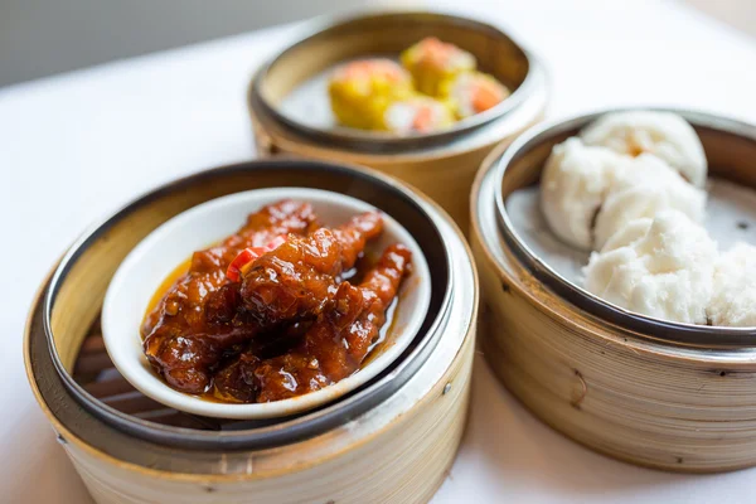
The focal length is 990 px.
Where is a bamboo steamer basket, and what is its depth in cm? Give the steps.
Location: (386, 151)
Edges: (250, 93), (542, 108)
Span in pixels = sqrt((542 - 250)^2 + (108 - 93)^2) = 292 px
True span ≈ 15.4 cm
Depth = focal length * true span / span in pixels = 990 * 15.4 / 292 = 52.2 cm
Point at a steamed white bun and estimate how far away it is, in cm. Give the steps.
Location: (657, 269)
Edges: (585, 267), (713, 269)
Span in pixels = sqrt((713 - 585)^2 + (269 - 267)^2) = 128 px
True span ≈ 5.1 cm
Depth = focal length * true span / span in pixels = 990 * 5.1 / 128 = 39.4 cm
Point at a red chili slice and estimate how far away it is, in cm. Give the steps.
Location: (250, 258)
Edges: (226, 276), (282, 236)
Span in pixels = sqrt((282 - 226)^2 + (276 - 236)^2) = 69 px
True span ≈ 2.7 cm
Depth = focal length * true span / span in pixels = 990 * 2.7 / 69 = 38.7 cm
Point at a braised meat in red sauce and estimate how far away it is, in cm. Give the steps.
Location: (274, 309)
Edges: (150, 362), (407, 251)
Span in pixels = sqrt((407 - 150)^2 + (362 - 251)^2) = 280 px
True span ≈ 10.5 cm
Depth = focal length * true span / span in pixels = 990 * 10.5 / 280 = 37.1 cm
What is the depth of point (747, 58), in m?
0.678
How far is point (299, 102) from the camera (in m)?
0.610
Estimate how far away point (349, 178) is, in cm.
45.5
